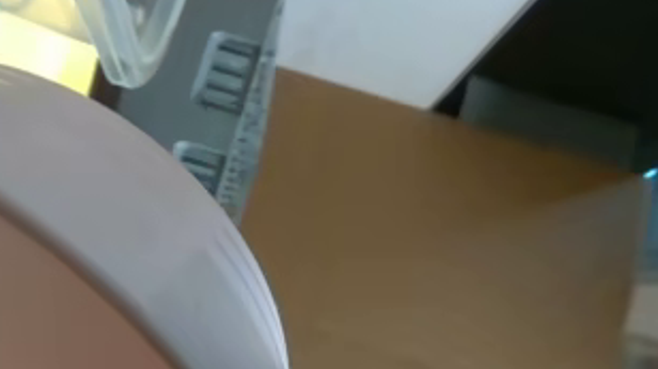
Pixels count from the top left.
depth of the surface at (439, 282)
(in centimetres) The surface at (439, 282) lies at roughly 116.3 cm from the camera.
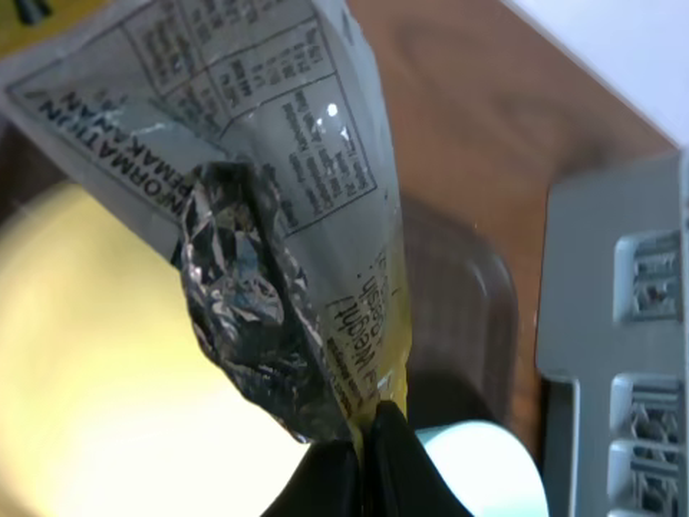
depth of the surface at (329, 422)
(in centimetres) The surface at (329, 422) lies at roughly 7.2 cm from the camera.
